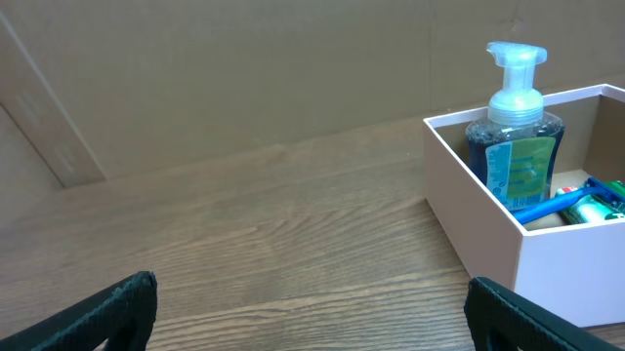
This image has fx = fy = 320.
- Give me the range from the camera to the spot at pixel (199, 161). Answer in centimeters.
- The camera is 63.1 cm from the spot at pixel (199, 161).
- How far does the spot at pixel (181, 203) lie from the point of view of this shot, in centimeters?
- 50.3 cm, roughly.
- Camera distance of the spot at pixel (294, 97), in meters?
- Its depth is about 0.580 m.
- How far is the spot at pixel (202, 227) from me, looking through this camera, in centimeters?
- Depth: 43.1 cm.
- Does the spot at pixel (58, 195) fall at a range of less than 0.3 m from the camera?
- no
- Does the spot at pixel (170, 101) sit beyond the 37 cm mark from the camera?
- yes
